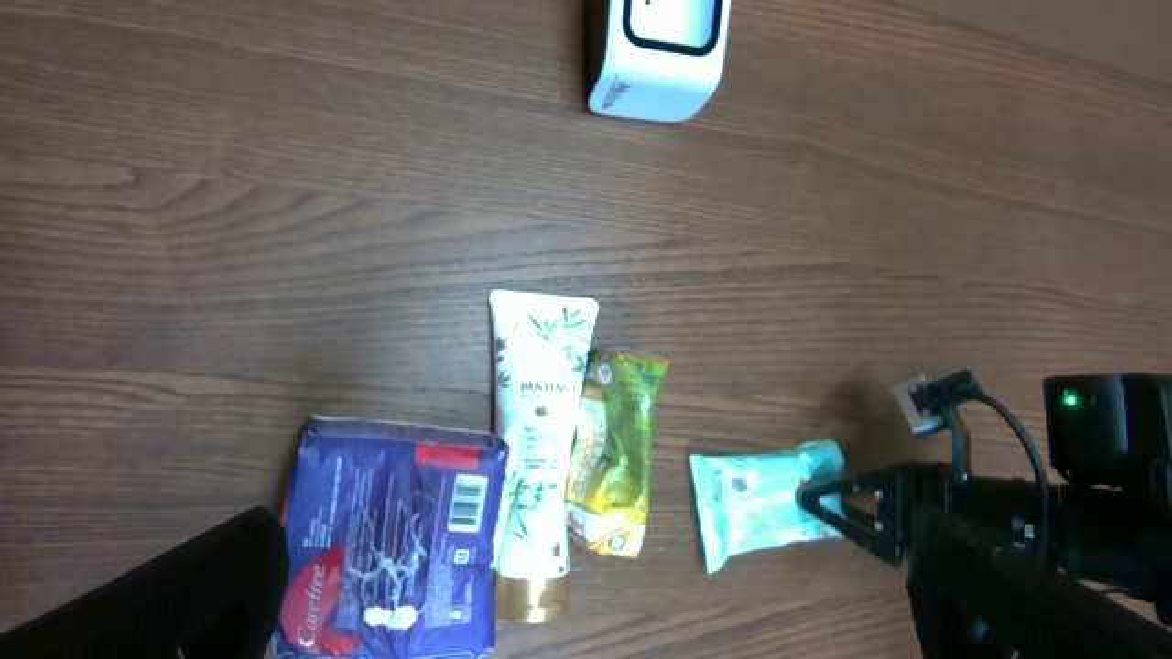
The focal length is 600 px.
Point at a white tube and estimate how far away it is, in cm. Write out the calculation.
Pixel: (542, 323)
Endpoints: (543, 295), (543, 621)
Size in the image = 621 − 295 = 326 px
Real size ≈ 21.3 cm
Distance from the camera = focal length × real size / size in the image = 600 × 21.3 / 326 = 39.2 cm
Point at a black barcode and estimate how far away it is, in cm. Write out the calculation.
Pixel: (469, 491)
Endpoints: (463, 531), (472, 474)
Size in the image = √((472 − 463)² + (531 − 474)²) = 58 px
Real size ≈ 3.4 cm
Distance from the camera = focal length × real size / size in the image = 600 × 3.4 / 58 = 35.2 cm
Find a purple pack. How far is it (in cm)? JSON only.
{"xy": [392, 502], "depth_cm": 33.5}
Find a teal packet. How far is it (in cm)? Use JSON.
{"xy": [755, 518], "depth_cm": 45.9}
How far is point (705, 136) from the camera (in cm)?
48.3
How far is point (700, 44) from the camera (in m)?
0.410
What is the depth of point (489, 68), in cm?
43.2
